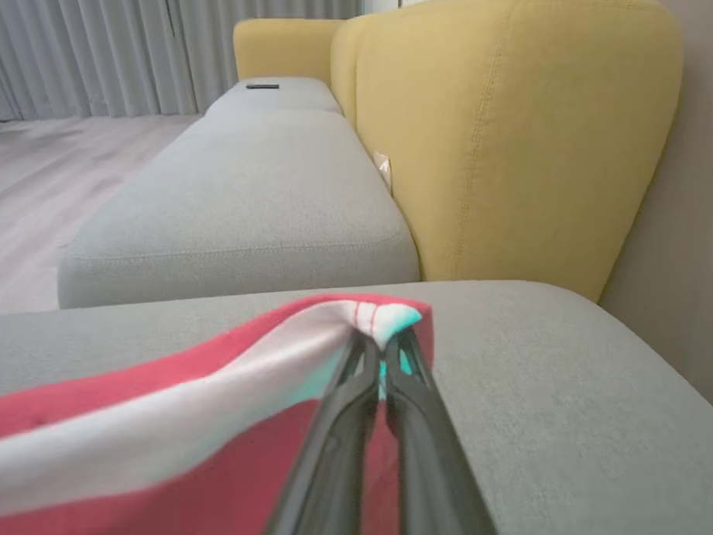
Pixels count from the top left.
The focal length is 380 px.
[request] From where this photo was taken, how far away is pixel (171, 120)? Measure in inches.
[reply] 127.0 in
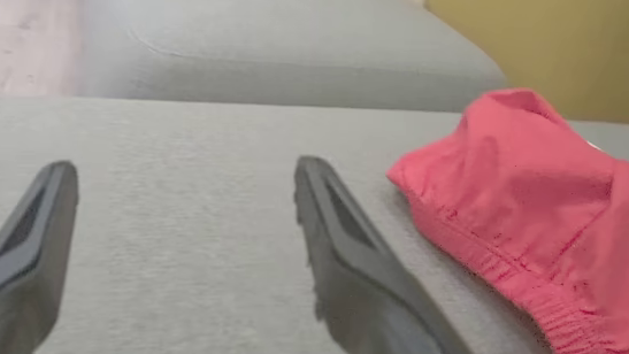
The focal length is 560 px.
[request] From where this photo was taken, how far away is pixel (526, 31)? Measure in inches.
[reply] 35.1 in
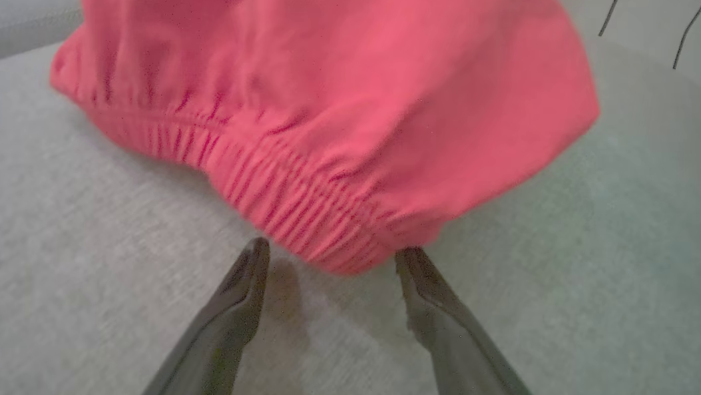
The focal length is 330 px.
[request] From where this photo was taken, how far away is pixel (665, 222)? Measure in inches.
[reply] 7.9 in
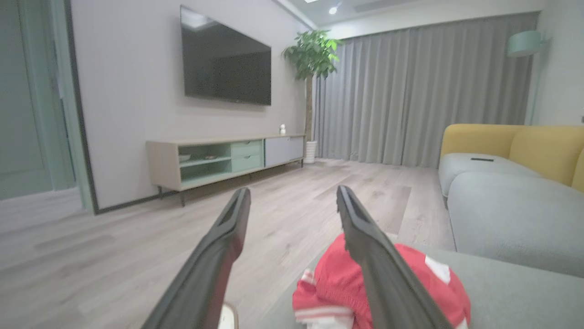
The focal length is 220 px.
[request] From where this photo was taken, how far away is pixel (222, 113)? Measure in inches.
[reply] 95.5 in
